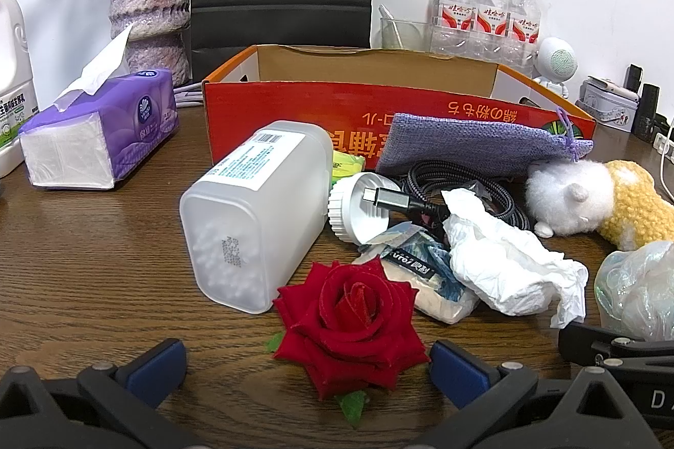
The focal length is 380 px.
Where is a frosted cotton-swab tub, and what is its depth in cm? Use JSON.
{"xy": [255, 211], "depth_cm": 14.7}
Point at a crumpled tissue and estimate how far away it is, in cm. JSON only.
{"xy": [510, 262], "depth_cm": 16.4}
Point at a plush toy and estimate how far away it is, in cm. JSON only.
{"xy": [612, 201], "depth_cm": 21.1}
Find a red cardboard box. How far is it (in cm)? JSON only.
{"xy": [362, 114], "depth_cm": 26.6}
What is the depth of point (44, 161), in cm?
25.9
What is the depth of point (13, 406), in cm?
6.5
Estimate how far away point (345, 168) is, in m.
0.253
